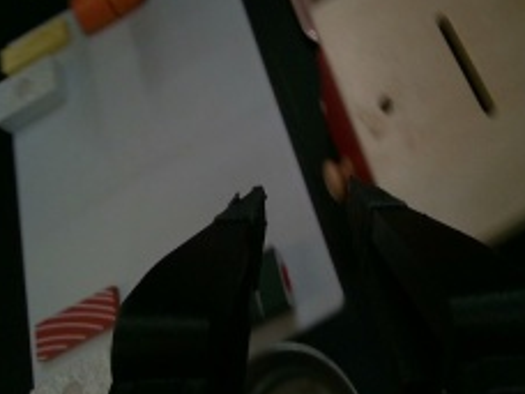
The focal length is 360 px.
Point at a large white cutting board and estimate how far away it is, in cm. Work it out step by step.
Location: (169, 111)
Edges: (21, 211), (282, 120)
Size in the image = sqrt((282 - 21)^2 + (211 - 120)^2) = 276 px
Real size: about 26.8 cm
Depth = focal length * real size / size in the image = 360 * 26.8 / 276 = 35.0 cm
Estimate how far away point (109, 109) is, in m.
0.372
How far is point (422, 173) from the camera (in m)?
0.198
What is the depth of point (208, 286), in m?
0.080
